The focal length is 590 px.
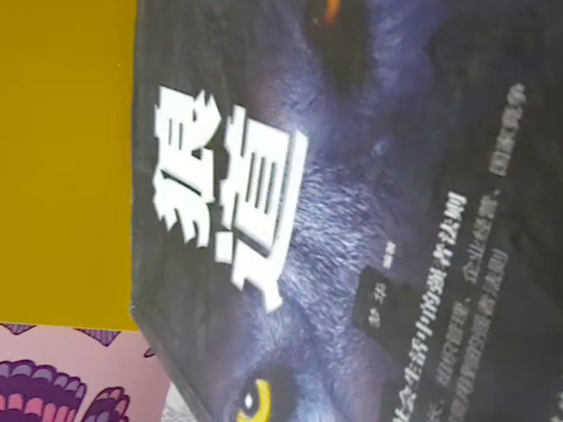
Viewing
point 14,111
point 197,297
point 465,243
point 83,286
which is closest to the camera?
point 465,243

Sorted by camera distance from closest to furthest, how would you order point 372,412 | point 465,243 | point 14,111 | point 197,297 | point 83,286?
point 465,243, point 372,412, point 197,297, point 14,111, point 83,286

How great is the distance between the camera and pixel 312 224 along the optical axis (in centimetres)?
14.1

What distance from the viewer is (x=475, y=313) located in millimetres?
96

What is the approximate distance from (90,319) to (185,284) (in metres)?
0.072

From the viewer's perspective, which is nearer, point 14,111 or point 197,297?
point 197,297

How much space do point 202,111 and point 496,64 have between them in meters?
0.119

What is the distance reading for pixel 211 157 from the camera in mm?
191

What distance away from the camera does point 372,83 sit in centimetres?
12.2

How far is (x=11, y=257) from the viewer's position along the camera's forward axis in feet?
0.813

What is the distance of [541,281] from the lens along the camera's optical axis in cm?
8.5

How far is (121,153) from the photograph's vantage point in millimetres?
256

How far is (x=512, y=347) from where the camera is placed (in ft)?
0.294

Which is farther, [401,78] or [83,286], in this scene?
[83,286]

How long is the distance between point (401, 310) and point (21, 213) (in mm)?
177

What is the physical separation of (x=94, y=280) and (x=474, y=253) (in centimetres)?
19.6

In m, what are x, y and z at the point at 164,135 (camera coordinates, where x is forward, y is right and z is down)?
(0.226, -0.038, -0.025)

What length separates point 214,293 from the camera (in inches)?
7.44

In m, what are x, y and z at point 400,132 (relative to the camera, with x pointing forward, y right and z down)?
(0.114, 0.024, -0.014)

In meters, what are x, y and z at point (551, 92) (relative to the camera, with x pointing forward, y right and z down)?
(0.083, 0.041, -0.017)

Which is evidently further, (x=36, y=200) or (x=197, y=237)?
(x=36, y=200)

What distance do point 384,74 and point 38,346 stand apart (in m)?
0.613

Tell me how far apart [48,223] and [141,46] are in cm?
7.2
